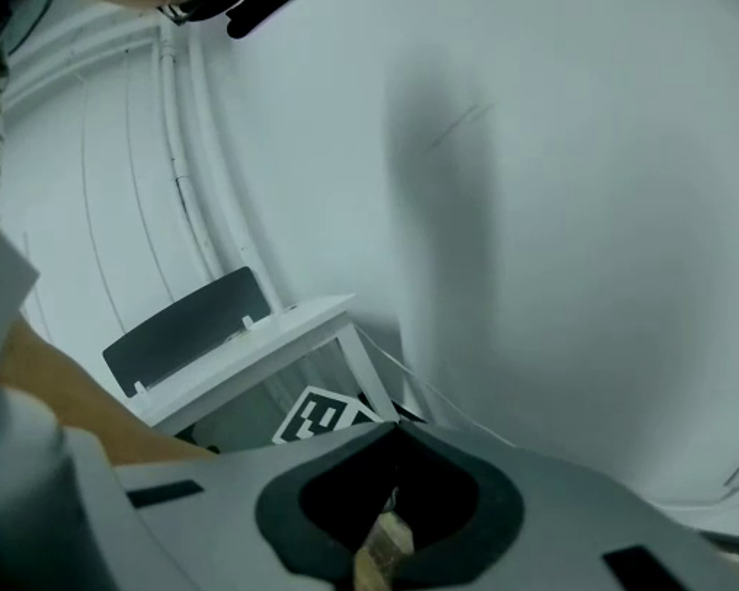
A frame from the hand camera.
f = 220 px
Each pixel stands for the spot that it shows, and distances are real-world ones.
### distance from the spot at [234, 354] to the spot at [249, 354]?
4.2in

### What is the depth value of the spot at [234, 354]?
20.1in

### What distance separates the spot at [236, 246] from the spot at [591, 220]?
47.6in

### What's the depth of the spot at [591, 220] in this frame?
7.3in

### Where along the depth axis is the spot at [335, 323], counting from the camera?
21.3in

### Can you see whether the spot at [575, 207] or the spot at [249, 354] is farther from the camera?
the spot at [249, 354]

